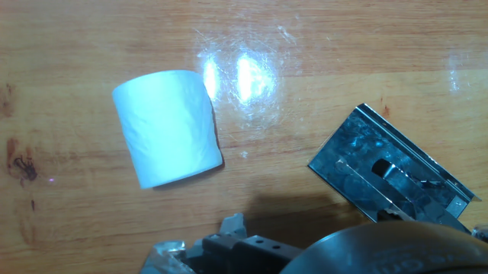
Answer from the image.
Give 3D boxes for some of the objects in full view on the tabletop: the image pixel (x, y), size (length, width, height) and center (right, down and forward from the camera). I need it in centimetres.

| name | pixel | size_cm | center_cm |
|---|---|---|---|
| white toilet paper roll | [166, 117] | [10.8, 9.0, 8.7] | [-7.8, -1.0, 38.6] |

